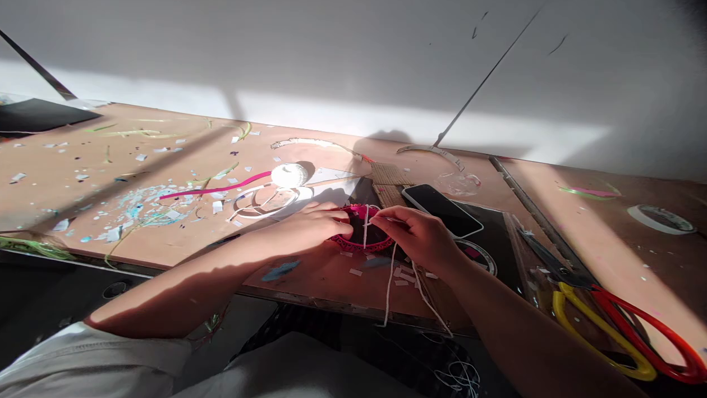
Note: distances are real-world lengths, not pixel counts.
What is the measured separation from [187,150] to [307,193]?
0.366 metres

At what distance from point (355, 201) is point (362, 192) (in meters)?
0.038

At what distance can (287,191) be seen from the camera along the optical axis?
1.172 feet

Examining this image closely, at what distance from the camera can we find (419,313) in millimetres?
245

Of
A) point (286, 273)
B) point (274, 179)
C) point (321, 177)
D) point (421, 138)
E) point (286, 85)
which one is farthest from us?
point (421, 138)

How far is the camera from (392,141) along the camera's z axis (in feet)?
1.988

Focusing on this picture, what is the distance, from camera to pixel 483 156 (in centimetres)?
62.0

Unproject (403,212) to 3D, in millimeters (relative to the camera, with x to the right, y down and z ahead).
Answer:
(54, 20, 211)

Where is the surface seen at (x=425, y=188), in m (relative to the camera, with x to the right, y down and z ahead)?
(0.153, -0.030, 0.416)

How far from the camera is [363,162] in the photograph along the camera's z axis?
1.578 ft

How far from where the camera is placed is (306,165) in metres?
0.431

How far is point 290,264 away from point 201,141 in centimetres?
50.3

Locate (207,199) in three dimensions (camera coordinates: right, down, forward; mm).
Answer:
(-283, 1, 307)

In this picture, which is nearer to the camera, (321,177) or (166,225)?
(166,225)

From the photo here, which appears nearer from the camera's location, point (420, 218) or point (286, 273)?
point (420, 218)

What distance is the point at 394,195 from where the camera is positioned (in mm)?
399

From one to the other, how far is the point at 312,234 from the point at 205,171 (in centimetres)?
35.6

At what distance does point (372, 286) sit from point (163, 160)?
22.28 inches

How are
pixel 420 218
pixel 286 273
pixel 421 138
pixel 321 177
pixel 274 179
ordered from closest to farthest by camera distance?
pixel 420 218
pixel 286 273
pixel 274 179
pixel 321 177
pixel 421 138

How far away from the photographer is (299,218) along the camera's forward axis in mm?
220

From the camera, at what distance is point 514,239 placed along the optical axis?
37.1 centimetres

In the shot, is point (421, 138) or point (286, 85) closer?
point (286, 85)

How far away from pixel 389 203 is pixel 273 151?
347 mm
